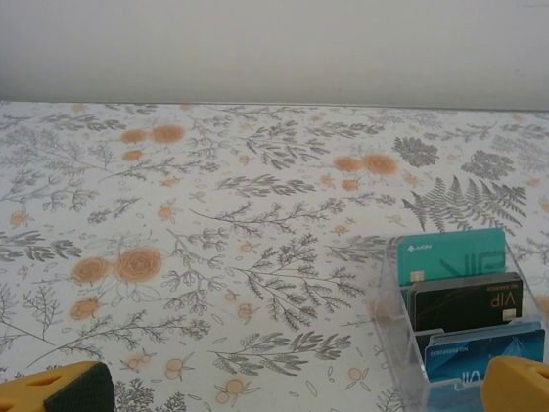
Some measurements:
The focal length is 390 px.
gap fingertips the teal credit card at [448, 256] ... 233 mm
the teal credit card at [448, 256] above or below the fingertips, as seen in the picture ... above
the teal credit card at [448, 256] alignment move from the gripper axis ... 118 mm to the right / 69 mm down
